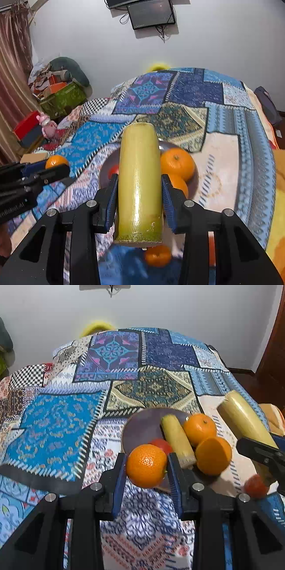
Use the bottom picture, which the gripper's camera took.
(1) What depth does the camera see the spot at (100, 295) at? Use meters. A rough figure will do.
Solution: I'd say 0.87m.
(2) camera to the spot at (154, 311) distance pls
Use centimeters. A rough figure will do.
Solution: Its depth is about 108cm.
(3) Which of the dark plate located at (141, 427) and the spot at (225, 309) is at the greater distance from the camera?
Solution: The spot at (225, 309).
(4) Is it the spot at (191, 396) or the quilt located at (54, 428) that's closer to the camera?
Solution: The closer one is the quilt located at (54, 428).
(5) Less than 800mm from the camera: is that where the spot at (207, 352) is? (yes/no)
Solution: yes
